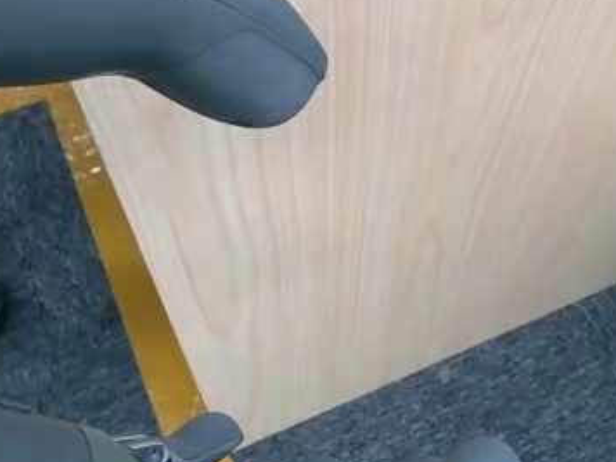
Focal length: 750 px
Can you tell if the spot at (575, 134) is more than 70 cm away from the camera?
=> no
Can you tell if the spot at (70, 120) is more than 60 cm away from the camera?
=> yes
Can you tell if the spot at (118, 288) is more than 120 cm away from the camera?
=> no
Can you tell if the spot at (597, 70) is more than 100 cm away from the camera?
=> no
Can you tell if the spot at (187, 383) is more than 200 cm away from the camera?
=> no
Can you tell if the spot at (275, 423) is more than 200 cm away from the camera?
=> no
